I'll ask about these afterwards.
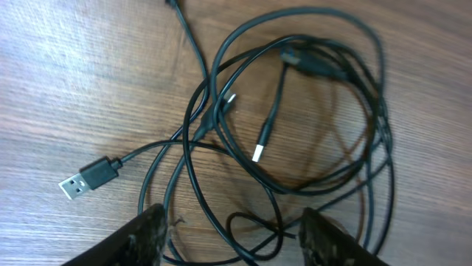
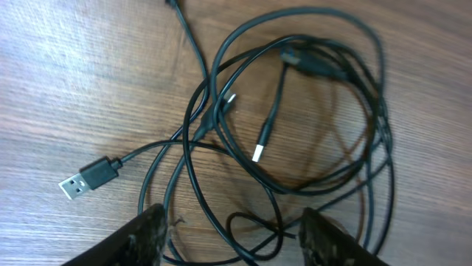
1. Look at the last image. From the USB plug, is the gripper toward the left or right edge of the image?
Right.
